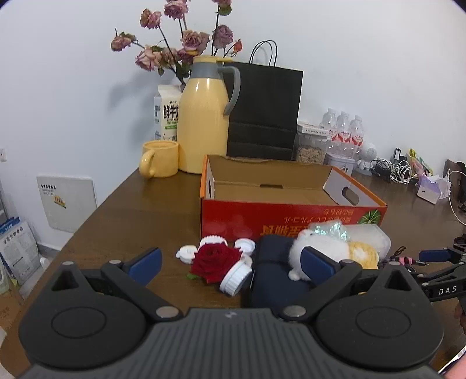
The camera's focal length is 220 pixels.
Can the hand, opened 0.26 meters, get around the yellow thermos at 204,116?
yep

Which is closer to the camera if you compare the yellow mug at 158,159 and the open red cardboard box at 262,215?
open red cardboard box

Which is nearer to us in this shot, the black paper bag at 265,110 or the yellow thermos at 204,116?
yellow thermos

